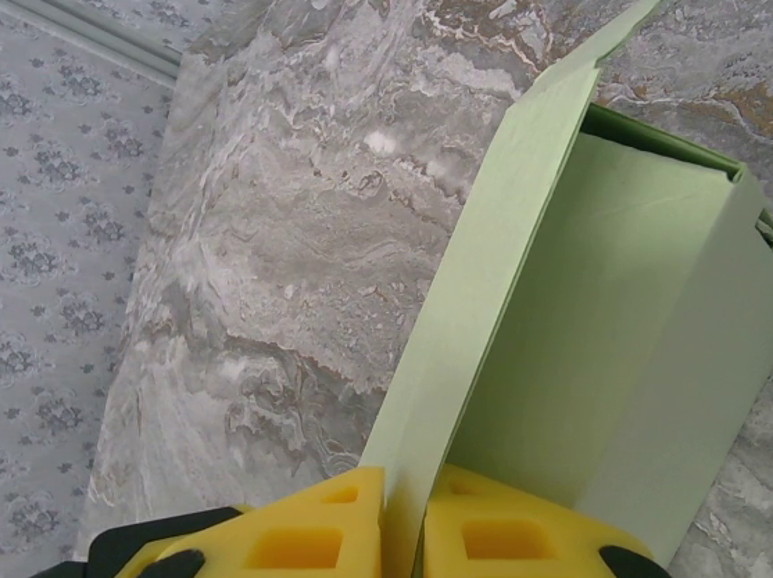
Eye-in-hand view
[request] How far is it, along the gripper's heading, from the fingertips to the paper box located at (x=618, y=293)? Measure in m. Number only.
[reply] 0.022
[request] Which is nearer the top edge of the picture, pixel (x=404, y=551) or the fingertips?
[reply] the fingertips
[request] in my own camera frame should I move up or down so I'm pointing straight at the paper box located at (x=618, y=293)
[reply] up
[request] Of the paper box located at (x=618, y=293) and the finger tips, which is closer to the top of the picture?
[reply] the paper box located at (x=618, y=293)
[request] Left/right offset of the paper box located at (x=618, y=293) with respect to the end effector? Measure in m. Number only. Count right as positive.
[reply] 0.041
